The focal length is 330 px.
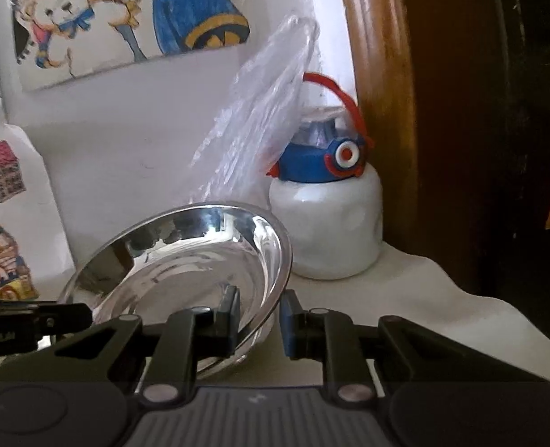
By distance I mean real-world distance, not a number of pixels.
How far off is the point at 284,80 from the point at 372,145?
13.5 cm

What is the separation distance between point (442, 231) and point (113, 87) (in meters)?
0.407

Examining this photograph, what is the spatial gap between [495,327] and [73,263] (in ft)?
1.363

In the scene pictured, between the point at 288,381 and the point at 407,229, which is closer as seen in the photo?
the point at 288,381

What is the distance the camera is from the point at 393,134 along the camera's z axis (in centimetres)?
32.2

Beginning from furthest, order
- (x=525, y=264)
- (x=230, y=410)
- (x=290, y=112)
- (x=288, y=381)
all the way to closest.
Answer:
(x=525, y=264)
(x=290, y=112)
(x=288, y=381)
(x=230, y=410)

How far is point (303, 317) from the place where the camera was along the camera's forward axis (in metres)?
0.103

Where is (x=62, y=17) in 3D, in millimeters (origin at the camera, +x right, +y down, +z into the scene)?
(-211, -206, 233)

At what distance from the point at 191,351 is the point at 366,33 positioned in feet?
1.087

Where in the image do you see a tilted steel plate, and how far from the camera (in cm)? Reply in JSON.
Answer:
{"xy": [187, 259], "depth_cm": 21.9}

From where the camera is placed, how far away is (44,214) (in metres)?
0.292

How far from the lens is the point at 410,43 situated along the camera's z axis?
0.864 ft

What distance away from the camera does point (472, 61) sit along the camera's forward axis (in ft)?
0.996

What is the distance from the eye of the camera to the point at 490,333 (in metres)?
0.212

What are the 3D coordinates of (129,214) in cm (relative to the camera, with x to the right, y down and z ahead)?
(-16.0, -1.0, 33.9)

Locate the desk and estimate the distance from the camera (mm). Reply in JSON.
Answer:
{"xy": [456, 308], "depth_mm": 246}

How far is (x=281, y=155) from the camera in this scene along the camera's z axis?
0.877ft

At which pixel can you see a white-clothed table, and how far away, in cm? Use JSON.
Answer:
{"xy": [411, 308], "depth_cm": 26.1}

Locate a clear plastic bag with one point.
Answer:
(254,121)

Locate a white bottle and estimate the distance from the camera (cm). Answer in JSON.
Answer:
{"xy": [328, 232], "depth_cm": 29.1}

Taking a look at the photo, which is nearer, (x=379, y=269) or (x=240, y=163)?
(x=240, y=163)

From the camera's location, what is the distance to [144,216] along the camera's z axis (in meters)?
0.347
